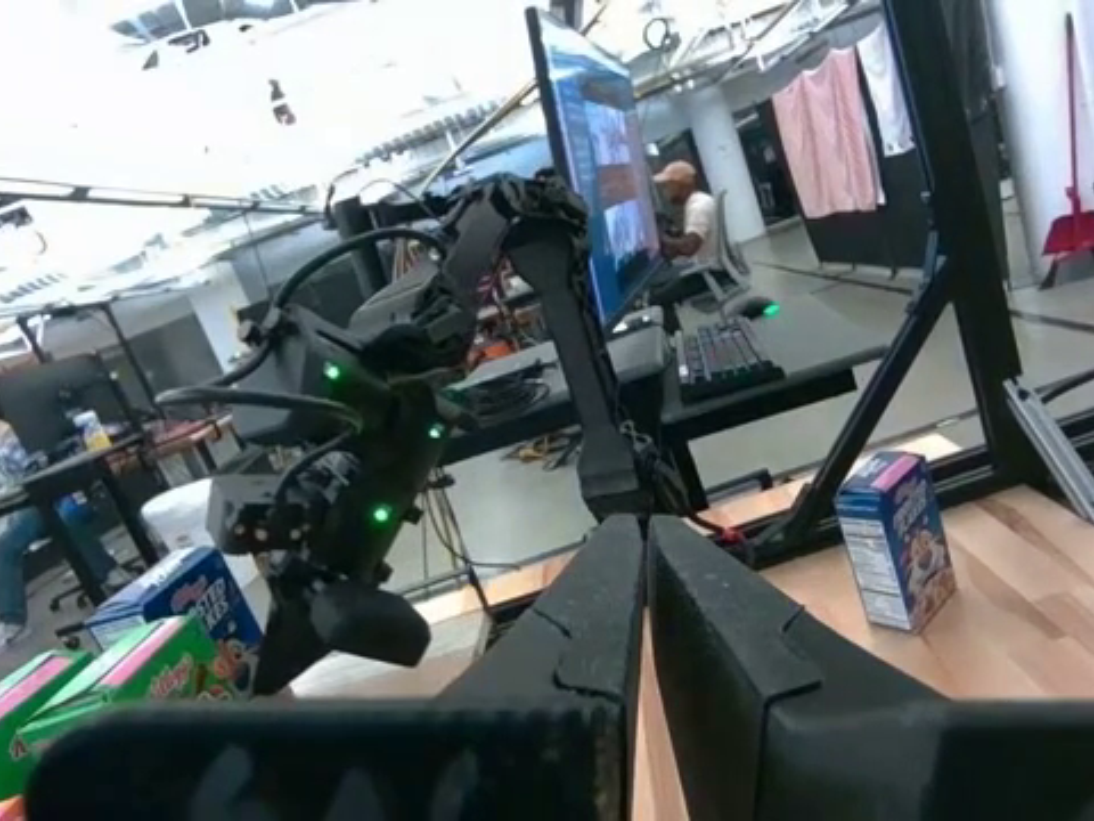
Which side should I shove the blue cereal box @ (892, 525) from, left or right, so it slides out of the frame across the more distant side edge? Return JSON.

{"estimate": "right"}

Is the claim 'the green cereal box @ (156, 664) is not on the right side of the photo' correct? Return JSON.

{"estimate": "yes"}

